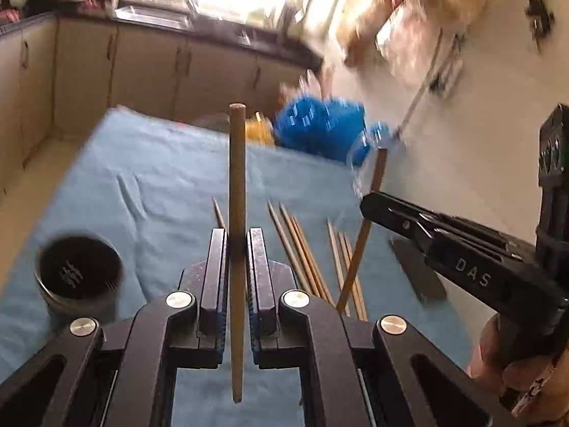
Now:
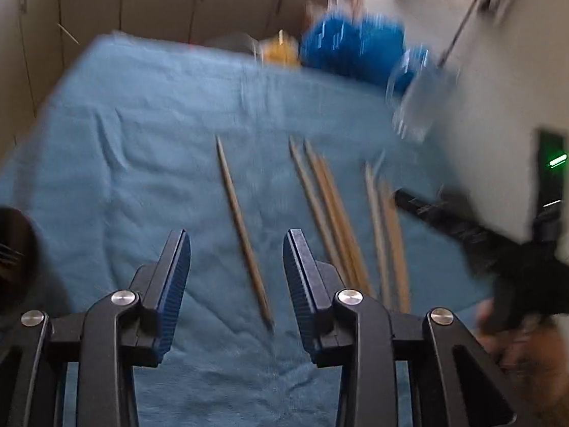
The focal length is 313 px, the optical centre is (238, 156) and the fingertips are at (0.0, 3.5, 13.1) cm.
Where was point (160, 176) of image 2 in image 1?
[173, 226]
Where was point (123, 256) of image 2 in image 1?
[152, 281]
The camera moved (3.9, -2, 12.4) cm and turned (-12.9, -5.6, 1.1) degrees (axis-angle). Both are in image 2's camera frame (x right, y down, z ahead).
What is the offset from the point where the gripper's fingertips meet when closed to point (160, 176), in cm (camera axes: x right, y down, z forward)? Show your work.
Same point in image 1: (173, 226)
Lens distortion: small
Without the rotation = (173, 226) rotated by (12.9, 5.6, -1.1) degrees = (206, 155)
Disparity in x = 206 - 160 = 46 px
Pixels from centre = 206 - 238 = -32 px
Depth = (focal length * move right - pixels from centre * move ahead) / disparity = (313 * 3.9 - (-32) * 12.4) / 46 = (1220.7 - (-396.8)) / 46 = 1617.5 / 46 = 35.2 cm
Right of the camera = (x - centre x) * depth / focal length = (160 - 238) * 35.2 / 313 = -8.8 cm
Down from the camera = (y - centre y) * depth / focal length = (176 - 156) * 35.2 / 313 = 2.2 cm
From the fingertips = (right, down, depth) - fingertips = (-8.8, 2.2, 35.2) - (0.0, 3.5, 13.1) = (-8.8, -1.3, 22.1) cm
Would closing now pinch that exact spot? no
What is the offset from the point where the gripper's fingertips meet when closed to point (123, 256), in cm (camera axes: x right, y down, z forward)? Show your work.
Same point in image 1: (152, 281)
Lens distortion: large, but it has little effect on this depth
Without the rotation = (152, 281) rotated by (12.9, 5.6, -1.1) degrees = (190, 204)
Disparity in x = 190 - 123 = 67 px
Pixels from centre = 190 - 238 = -48 px
Depth = (focal length * move right - pixels from centre * move ahead) / disparity = (313 * 3.9 - (-48) * 12.4) / 67 = (1220.7 - (-595.2)) / 67 = 1815.9 / 67 = 27.1 cm
Right of the camera ~ -10.9 cm
Down from the camera ~ 9.5 cm
From the fingertips = (right, down, depth) - fingertips = (-10.9, 9.5, 27.1) - (0.0, 3.5, 13.1) = (-10.9, 6.0, 14.0) cm
Would closing now pinch that exact spot? no
